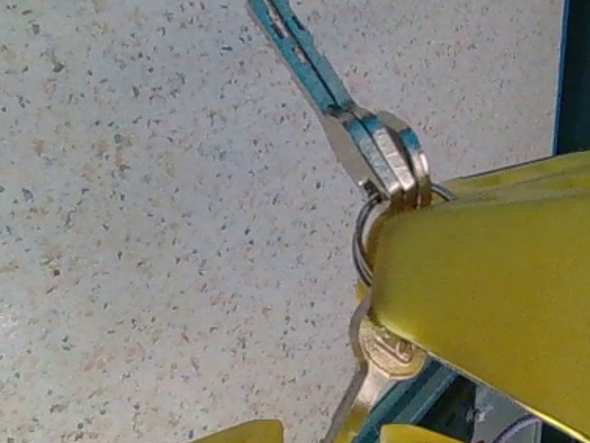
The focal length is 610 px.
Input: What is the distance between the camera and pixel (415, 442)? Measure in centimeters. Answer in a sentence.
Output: That's 7.9 centimetres.
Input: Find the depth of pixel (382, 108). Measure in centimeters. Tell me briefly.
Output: Roughly 30.8 centimetres.
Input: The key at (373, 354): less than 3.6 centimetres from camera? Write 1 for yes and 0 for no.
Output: 0
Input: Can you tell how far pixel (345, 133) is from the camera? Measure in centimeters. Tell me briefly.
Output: Looks like 8.2 centimetres.
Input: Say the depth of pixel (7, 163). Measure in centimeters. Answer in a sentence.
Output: It's 16.7 centimetres away.
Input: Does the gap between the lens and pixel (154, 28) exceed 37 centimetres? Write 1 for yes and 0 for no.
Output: 0
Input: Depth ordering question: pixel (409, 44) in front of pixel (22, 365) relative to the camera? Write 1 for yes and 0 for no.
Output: 0
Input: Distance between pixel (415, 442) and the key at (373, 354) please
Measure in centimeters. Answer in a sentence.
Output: I'd say 1.3 centimetres.
